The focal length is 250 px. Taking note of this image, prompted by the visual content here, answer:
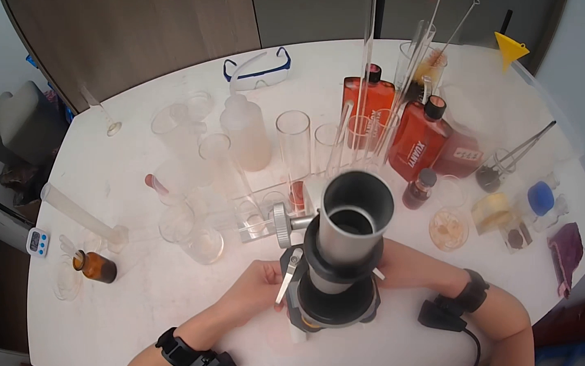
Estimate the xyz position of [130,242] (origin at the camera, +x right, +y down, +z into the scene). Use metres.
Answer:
(-0.276, 0.098, 0.354)

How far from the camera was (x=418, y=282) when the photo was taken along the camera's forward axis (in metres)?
0.228

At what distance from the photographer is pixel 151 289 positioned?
0.310m

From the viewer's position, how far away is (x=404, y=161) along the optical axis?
0.361 meters

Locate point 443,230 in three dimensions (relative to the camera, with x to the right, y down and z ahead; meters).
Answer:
(0.234, 0.069, 0.332)

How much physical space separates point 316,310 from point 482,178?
1.298 feet

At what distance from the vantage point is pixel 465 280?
0.718 ft

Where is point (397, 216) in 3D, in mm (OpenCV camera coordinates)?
(158, 48, 353)

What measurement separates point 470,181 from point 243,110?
1.295 feet

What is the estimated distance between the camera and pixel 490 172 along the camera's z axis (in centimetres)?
36.1

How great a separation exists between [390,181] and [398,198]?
0.032 m

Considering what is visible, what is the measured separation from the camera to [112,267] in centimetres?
32.3

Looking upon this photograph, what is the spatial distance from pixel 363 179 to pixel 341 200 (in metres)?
0.047

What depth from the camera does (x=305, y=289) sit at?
17.9 cm

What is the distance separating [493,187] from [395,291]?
0.283m

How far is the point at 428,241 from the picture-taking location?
327mm

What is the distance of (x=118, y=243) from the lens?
0.353 metres
